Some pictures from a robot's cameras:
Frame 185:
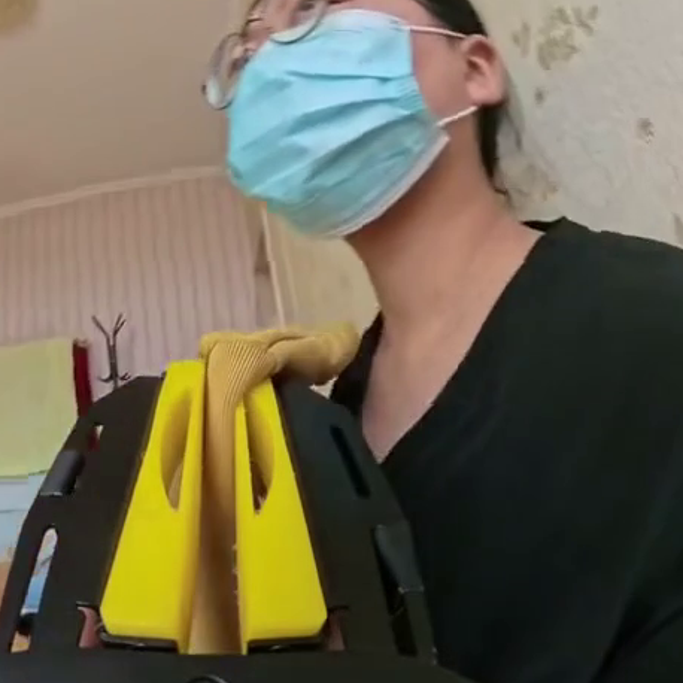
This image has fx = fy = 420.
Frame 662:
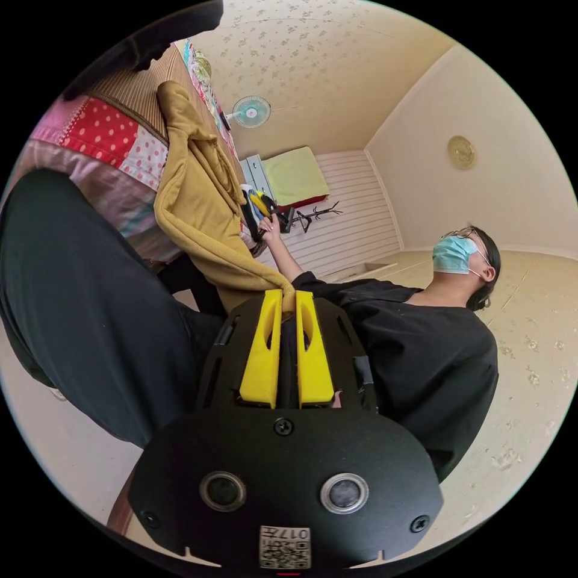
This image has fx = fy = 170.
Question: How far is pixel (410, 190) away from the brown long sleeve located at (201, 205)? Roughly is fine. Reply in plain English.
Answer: The estimated distance from the brown long sleeve located at (201, 205) to pixel (410, 190) is 3.3 m.

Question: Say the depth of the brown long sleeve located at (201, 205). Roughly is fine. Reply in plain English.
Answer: The range from the camera to the brown long sleeve located at (201, 205) is 0.4 m.

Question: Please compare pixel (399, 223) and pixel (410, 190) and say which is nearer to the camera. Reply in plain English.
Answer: In the depth comparison of pixel (399, 223) and pixel (410, 190), the closer one is pixel (410, 190).

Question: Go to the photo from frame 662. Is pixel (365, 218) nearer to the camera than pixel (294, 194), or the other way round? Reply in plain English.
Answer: Looking at pixel (294, 194) and pixel (365, 218), what sits nearer the lens is pixel (294, 194).

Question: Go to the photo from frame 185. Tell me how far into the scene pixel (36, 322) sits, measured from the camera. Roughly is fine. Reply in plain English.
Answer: From the lens, pixel (36, 322) is about 2.6 m away.

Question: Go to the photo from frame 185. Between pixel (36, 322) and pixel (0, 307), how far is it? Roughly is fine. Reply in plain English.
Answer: In the real scene, pixel (0, 307) and pixel (36, 322) are separated by 0.4 m, point to point.

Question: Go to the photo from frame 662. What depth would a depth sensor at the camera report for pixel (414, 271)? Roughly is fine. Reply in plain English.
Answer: Seen from the camera, pixel (414, 271) lies at a depth of 1.5 m.

